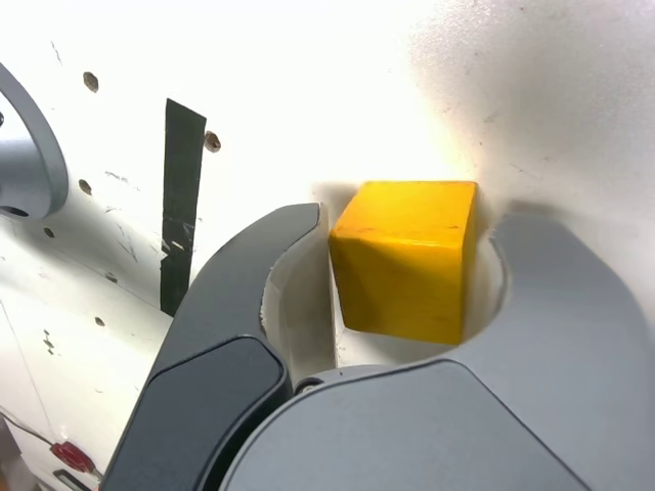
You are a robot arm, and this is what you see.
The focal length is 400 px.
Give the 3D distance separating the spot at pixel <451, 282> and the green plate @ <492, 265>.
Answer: I can't answer that: there isn't a green plate in the photo.
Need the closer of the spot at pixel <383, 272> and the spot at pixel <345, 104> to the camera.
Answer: The spot at pixel <383, 272>.
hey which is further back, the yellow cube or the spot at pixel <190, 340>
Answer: The yellow cube.
